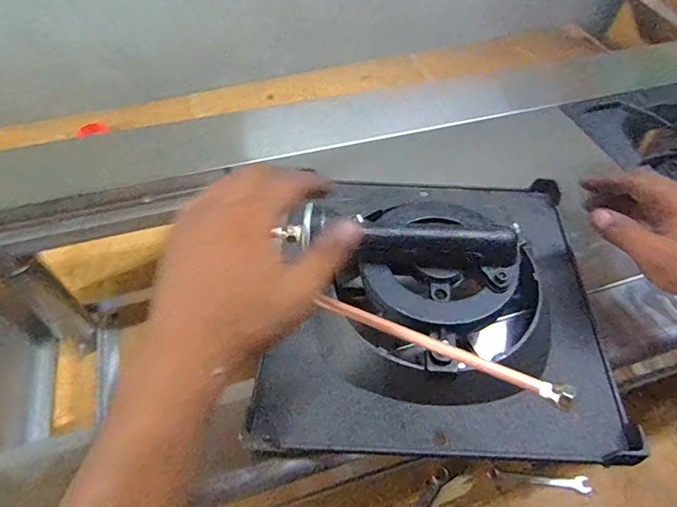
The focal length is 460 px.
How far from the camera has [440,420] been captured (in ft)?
1.174

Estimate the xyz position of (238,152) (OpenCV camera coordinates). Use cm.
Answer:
(-12.6, -12.9, 59.9)

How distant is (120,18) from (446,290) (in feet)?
3.298

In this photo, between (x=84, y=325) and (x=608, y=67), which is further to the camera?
(x=608, y=67)

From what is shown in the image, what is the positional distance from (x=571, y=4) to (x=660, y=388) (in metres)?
1.172

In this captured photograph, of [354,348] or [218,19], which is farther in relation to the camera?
[218,19]

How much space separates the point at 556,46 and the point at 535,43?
6.5 centimetres

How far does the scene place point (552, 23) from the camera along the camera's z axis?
1373mm

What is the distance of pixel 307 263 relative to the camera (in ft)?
0.873

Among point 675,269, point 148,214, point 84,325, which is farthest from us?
point 84,325

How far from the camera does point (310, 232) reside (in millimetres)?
364

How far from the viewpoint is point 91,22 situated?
1.001 m

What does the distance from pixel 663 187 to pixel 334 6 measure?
99.0 cm

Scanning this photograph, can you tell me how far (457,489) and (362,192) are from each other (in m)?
0.411

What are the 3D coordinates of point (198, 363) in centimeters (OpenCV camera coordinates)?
(-7.2, 5.7, 24.5)

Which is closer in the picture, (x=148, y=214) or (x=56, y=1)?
(x=148, y=214)

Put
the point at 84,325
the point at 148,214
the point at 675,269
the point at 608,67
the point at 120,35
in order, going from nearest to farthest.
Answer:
the point at 675,269 < the point at 148,214 < the point at 84,325 < the point at 608,67 < the point at 120,35

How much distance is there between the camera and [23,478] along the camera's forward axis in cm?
36.9

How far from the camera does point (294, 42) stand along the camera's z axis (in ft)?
3.799

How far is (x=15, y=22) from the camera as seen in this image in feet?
3.085

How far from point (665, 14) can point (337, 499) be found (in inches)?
50.72

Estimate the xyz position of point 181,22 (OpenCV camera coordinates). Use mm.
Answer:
(-354, -525, 1072)

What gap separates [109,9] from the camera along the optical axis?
100.5cm
